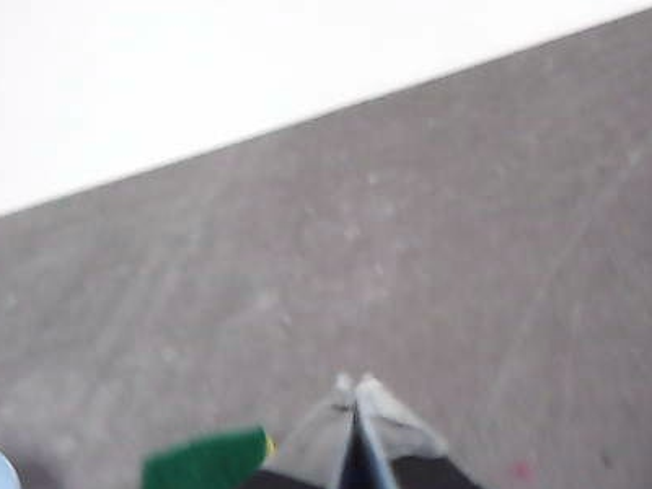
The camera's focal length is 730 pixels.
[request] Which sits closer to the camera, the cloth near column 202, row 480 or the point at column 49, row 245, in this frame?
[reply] the cloth near column 202, row 480
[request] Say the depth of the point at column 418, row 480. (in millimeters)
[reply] about 92 mm
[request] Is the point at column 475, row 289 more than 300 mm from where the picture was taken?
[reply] yep
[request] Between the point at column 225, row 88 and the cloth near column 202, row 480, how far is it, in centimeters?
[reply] about 53.7 cm
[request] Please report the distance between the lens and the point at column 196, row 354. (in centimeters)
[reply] about 50.3 cm
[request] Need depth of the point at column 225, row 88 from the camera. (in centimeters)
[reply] about 80.3 cm
